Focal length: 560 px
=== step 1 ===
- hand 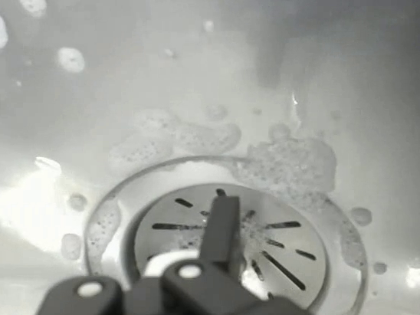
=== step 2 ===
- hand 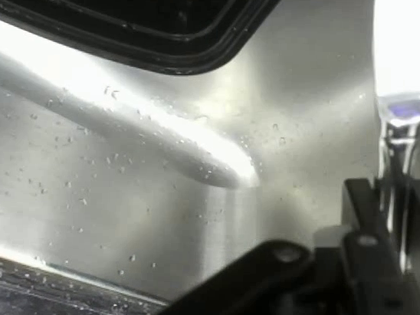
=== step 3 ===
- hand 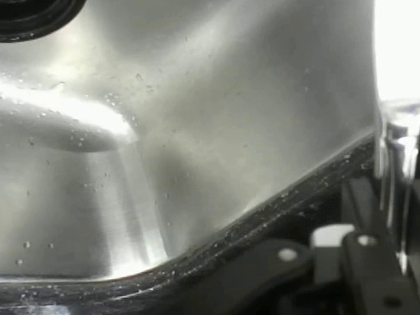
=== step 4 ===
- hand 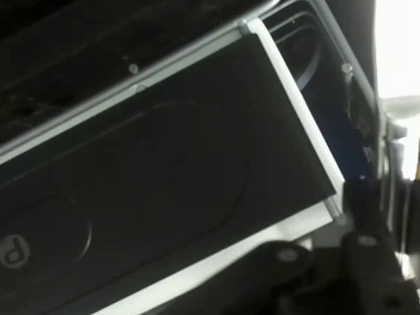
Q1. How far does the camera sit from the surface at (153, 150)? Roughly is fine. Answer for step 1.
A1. 21 cm

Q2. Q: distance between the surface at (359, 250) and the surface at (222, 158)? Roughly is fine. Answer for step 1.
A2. 7 cm

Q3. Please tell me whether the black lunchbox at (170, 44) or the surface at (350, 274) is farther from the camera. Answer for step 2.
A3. the black lunchbox at (170, 44)

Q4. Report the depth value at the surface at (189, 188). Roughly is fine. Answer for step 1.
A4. 22 cm

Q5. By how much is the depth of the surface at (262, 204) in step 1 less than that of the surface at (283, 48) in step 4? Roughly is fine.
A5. 5 cm

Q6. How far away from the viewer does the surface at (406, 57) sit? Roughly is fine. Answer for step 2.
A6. 13 cm

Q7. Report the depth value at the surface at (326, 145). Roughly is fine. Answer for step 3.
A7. 30 cm

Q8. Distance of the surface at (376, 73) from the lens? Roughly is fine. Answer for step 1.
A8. 17 cm

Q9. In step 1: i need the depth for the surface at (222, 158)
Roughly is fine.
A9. 20 cm

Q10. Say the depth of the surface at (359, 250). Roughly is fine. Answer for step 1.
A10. 21 cm

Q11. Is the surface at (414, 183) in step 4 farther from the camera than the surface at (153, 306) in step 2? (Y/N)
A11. N

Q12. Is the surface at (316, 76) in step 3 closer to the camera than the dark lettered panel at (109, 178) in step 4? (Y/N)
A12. N

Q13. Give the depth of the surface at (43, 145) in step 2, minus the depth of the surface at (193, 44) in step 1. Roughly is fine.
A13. 17 cm

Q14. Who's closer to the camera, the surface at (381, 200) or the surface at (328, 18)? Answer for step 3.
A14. the surface at (381, 200)

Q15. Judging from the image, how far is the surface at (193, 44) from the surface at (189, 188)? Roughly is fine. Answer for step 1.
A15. 6 cm

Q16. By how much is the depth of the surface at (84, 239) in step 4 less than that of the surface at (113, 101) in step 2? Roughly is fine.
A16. 11 cm

